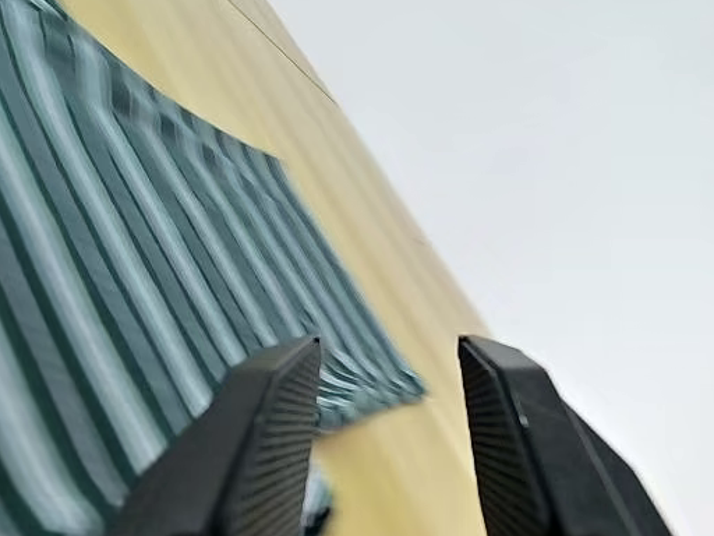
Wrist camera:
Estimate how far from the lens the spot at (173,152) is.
30.3 cm
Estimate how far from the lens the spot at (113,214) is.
21.6 cm
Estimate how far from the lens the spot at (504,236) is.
70.8 cm
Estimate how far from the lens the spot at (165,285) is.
21.5 cm
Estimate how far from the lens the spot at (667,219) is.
61.5 cm
